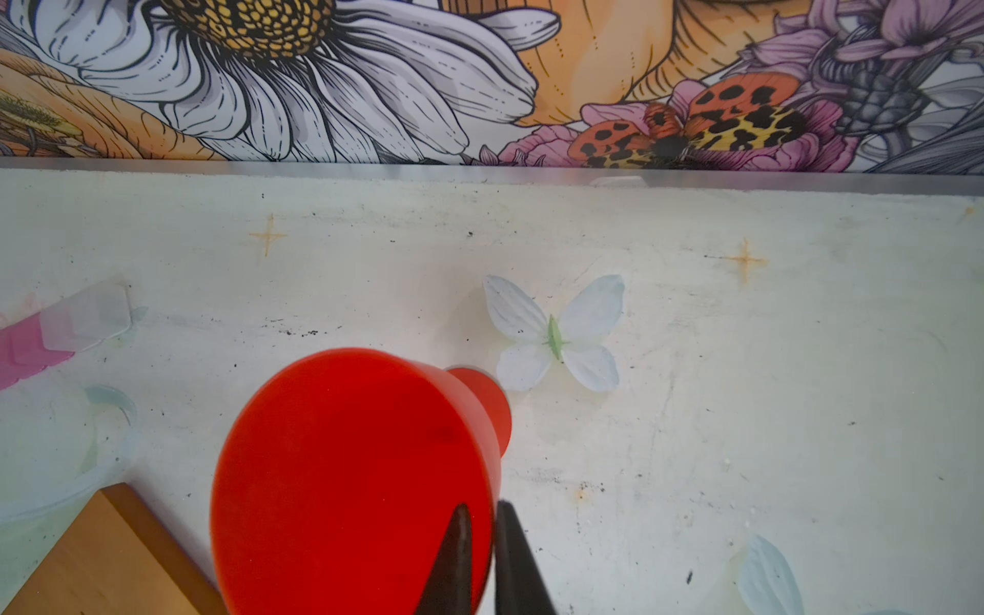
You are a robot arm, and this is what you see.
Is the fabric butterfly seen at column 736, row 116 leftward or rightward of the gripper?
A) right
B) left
A
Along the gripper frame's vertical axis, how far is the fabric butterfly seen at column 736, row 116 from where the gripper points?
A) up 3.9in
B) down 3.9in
A
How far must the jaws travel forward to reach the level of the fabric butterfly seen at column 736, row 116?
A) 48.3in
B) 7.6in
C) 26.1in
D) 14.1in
B
